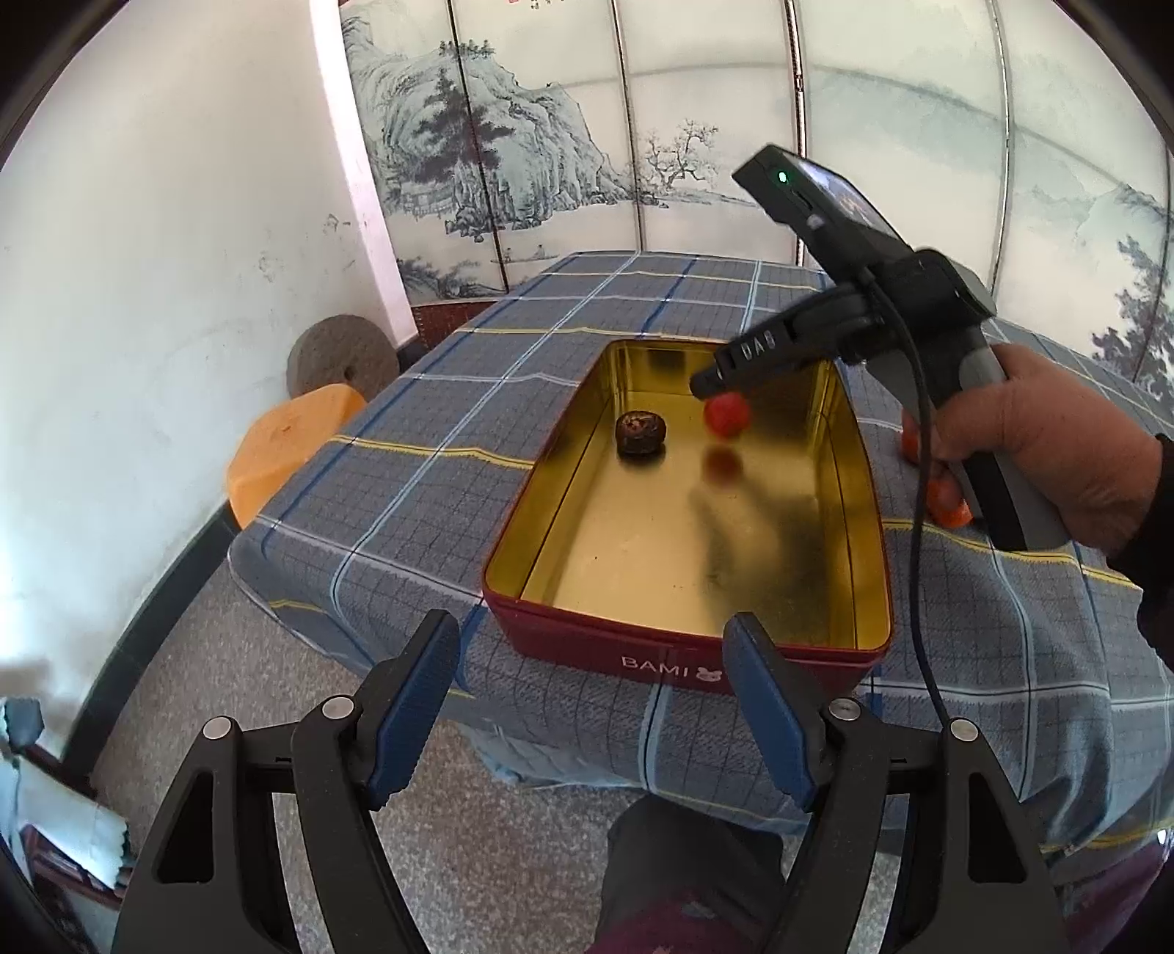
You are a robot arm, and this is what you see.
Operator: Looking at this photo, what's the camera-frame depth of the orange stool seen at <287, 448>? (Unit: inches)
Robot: Approximately 27.6 in.
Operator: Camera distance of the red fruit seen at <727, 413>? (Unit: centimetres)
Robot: Approximately 28.5 cm.
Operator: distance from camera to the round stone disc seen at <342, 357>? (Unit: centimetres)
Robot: Approximately 139.0 cm.
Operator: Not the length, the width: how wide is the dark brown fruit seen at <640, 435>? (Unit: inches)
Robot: Approximately 1.4 in.
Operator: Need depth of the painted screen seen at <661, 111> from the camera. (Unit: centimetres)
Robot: Approximately 82.2 cm.
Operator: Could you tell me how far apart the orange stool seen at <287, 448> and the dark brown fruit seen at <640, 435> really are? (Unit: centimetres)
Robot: Approximately 72.1 cm.
